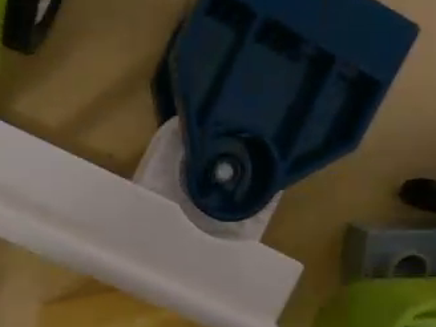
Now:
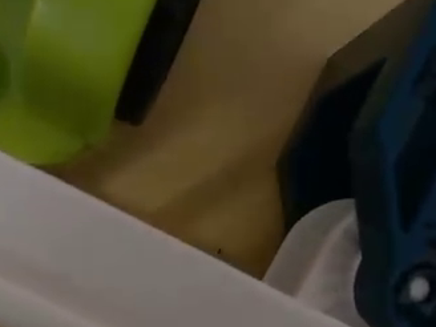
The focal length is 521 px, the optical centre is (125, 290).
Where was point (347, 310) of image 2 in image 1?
[175, 189]
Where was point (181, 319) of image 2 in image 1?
[40, 193]
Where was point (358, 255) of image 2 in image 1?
[181, 149]
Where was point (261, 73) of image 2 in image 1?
[134, 8]
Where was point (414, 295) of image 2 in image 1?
[221, 176]
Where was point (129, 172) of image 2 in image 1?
[34, 94]
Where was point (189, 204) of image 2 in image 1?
[83, 119]
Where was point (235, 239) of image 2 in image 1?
[122, 147]
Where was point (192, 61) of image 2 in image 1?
out of view
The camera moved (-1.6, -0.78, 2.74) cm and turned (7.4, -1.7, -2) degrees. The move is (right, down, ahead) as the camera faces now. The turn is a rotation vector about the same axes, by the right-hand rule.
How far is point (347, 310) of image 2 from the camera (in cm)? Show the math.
Match in image 1: (175, 189)
Lens distortion: small
Corrected for the turn = (175, 189) rotated by (-7.4, 1.7, 2) degrees = (192, 259)
Shift in x = 192 - 347 = -155 px
Pixels from centre = 192 - 125 = 67 px
Depth = (focal length * move right - pixels from centre * move ahead) / shift = (521 * (-1.6) - 67 * 2.74) / (-155) = (-833.6 - 183.58) / (-155) = -1017.18 / (-155) = 6.6 cm
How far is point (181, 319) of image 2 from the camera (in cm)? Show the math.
Match in image 1: (40, 193)
Lens distortion: small
Corrected for the turn = (40, 193) rotated by (-7.4, 1.7, 2) degrees = (59, 259)
Shift in x = 59 - 181 = -122 px
Pixels from centre = 59 - 125 = -66 px
Depth = (focal length * move right - pixels from centre * move ahead) / shift = (521 * (-1.6) - (-66) * 2.74) / (-122) = (-833.6 - (-180.84)) / (-122) = -652.76 / (-122) = 5.4 cm
